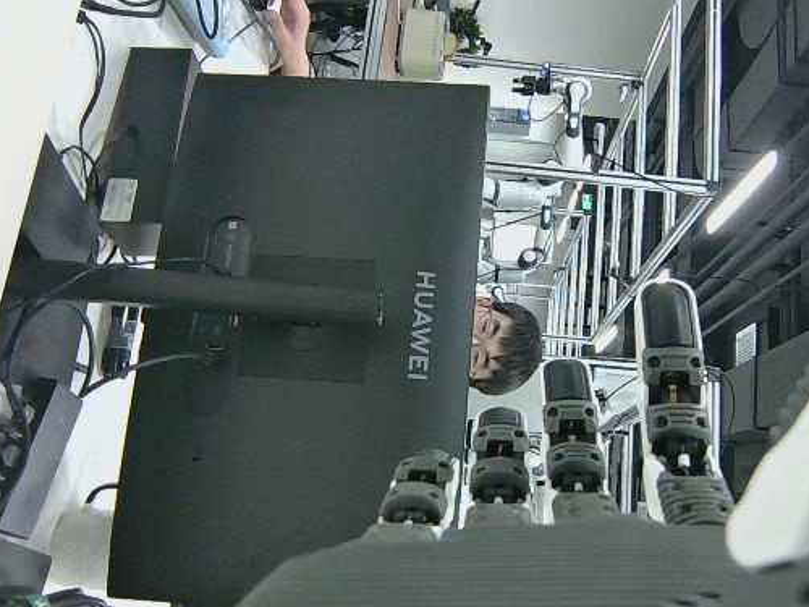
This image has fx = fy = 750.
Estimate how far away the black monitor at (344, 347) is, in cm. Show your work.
Real size ~ 31.8 cm
Edge pixels: (146, 323), (468, 363)
Size in the image = sqrt((468 - 146)**2 + (363 - 323)**2) = 324 px
Distance from the camera = focal length * real size / size in the image = 750 * 31.8 / 324 = 73.6 cm
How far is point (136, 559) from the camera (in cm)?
68.1
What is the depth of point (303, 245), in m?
0.742
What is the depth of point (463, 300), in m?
0.729
